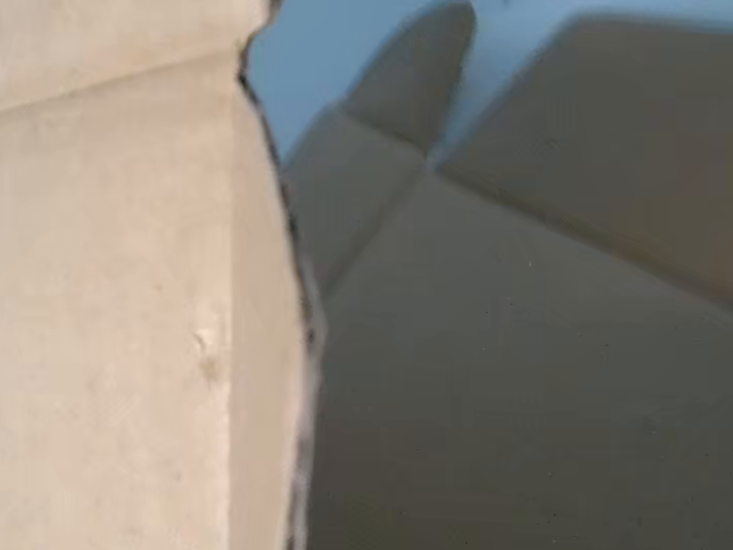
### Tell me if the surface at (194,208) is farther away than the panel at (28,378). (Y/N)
N

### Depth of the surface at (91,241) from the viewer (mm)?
Approximately 102 millimetres

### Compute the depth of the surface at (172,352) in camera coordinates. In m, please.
Approximately 0.092 metres

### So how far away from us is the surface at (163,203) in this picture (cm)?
Approximately 9.0 centimetres

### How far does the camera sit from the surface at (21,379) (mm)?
Approximately 121 millimetres

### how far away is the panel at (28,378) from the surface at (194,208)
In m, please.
Approximately 0.058 metres

